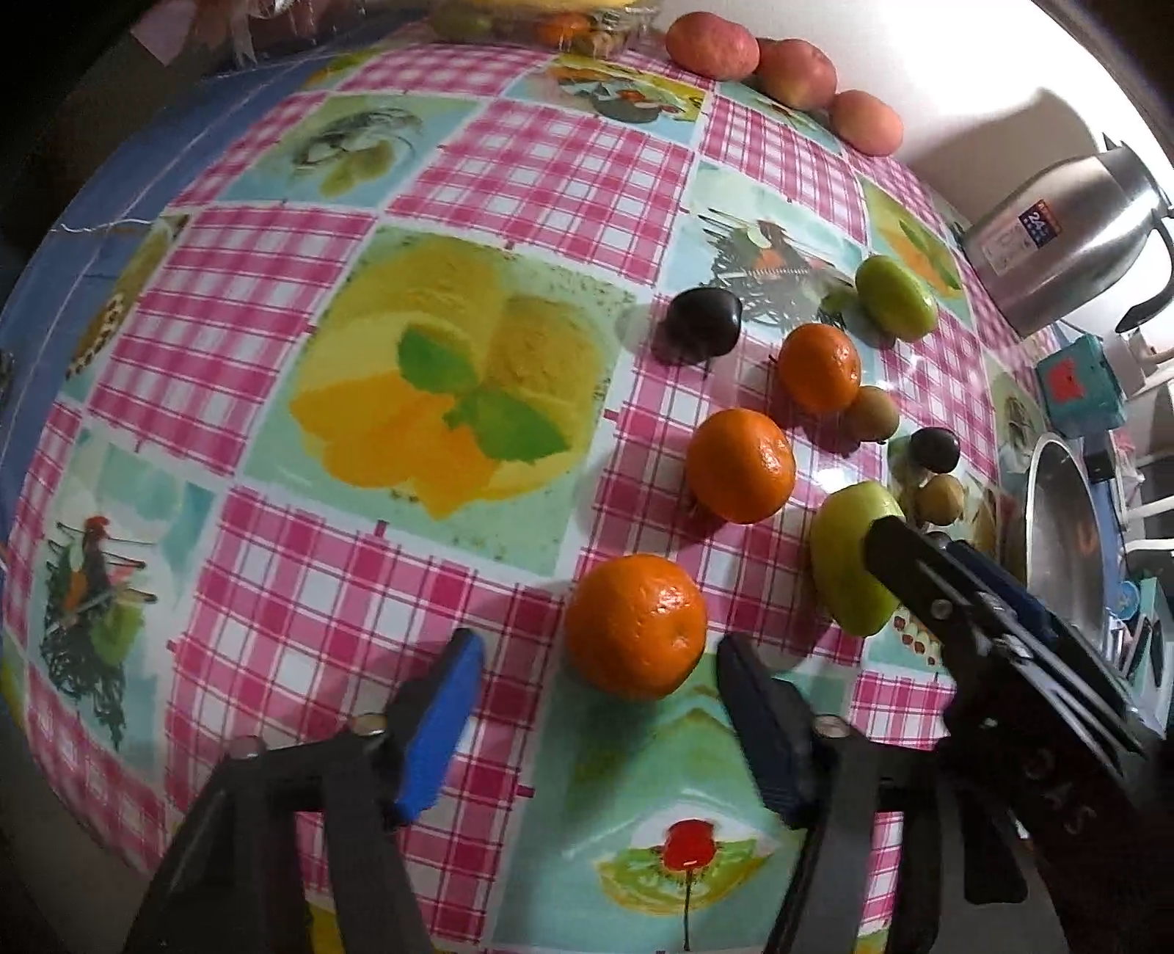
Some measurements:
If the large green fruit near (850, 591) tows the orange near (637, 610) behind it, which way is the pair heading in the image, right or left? Right.
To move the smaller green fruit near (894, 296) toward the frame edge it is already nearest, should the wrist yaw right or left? Left.
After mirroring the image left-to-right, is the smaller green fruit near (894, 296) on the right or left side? Left.
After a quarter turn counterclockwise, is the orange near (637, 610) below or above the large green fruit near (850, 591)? Below.
